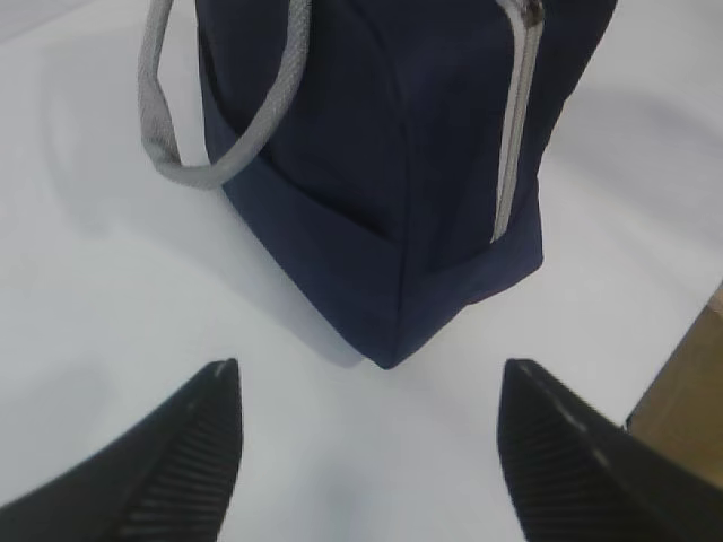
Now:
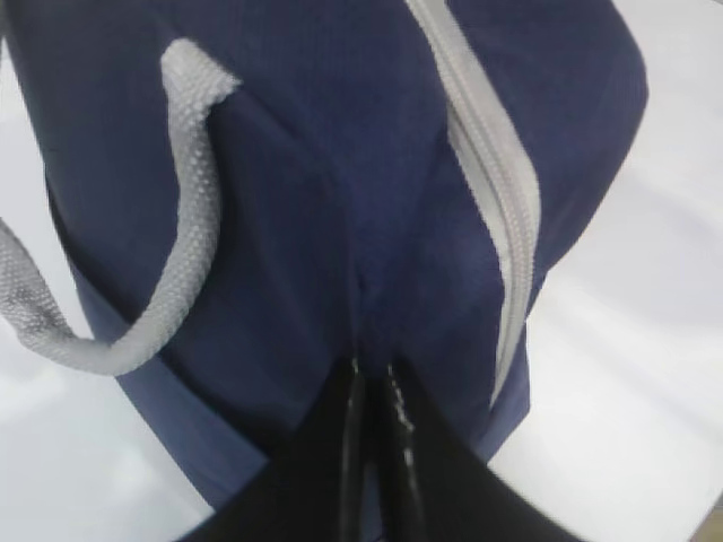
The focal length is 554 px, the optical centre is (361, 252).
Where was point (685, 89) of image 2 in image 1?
[674, 0]
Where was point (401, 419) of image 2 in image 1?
on the gripper
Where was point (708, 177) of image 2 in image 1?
[691, 83]
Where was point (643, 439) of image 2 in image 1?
[633, 294]
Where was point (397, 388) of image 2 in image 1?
on the gripper
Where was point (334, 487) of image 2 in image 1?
on the gripper
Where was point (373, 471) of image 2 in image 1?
on the gripper
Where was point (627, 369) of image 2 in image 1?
[622, 244]
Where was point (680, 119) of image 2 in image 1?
[669, 29]
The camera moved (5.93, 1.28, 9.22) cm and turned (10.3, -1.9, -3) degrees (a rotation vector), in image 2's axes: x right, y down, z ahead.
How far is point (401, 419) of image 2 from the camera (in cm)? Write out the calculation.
Same point in image 1: it moves with the camera, so can't triangulate
Depth ≈ 9.0 cm
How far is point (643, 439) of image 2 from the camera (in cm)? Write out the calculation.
Same point in image 1: (633, 294)
Lens distortion: small
Without the rotation = (633, 294) rotated by (-10.3, 1.9, 3) degrees = (660, 414)
Shift in y = 414 − 439 = -25 px
Pixels from centre = 414 − 252 = 162 px
Depth = (focal length × move down − pixels from centre × move ahead) / shift = (554 × 1.28 − 162 × 9.22) / (-25) = (709.12 − 1493.64) / (-25) = -784.52 / (-25) = 31.4 cm
